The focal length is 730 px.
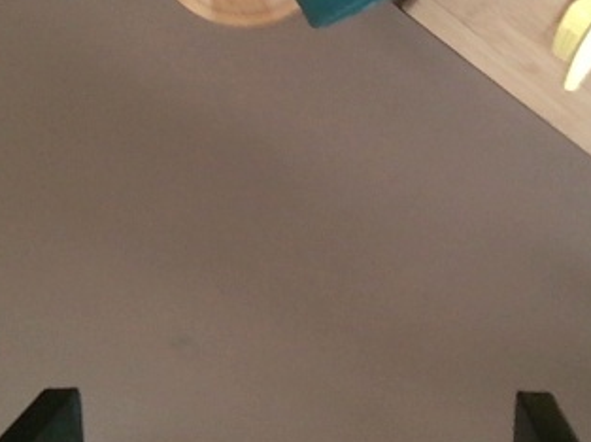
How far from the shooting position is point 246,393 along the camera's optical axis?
738 mm

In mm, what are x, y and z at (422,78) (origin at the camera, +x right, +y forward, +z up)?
(105, 592, 118)

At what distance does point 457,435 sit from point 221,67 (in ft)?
1.646

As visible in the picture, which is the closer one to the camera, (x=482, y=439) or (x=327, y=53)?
(x=327, y=53)

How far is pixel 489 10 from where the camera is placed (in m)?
0.555

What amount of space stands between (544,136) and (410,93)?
0.453ft

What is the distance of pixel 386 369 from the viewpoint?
2.471 ft

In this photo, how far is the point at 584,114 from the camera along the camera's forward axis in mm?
620

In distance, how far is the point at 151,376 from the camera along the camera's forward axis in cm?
70.8

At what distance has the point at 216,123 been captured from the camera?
0.584 meters

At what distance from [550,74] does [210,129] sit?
0.937ft

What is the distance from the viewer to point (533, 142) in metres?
0.642

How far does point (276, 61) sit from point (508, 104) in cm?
20.7

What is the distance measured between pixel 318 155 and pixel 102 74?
184 millimetres

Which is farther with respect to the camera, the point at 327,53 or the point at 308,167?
the point at 308,167

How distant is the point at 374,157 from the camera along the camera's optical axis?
2.047ft

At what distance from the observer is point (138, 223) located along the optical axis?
0.621 metres

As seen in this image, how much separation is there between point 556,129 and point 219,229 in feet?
1.017

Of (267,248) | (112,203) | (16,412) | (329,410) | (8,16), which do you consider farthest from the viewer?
(329,410)

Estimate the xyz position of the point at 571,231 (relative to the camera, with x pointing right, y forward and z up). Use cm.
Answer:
(26.9, 70.1, -1.0)

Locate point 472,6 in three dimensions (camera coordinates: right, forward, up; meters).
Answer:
(0.138, 0.551, 0.167)

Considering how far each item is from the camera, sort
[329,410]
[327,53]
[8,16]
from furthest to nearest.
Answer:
[329,410] > [327,53] > [8,16]
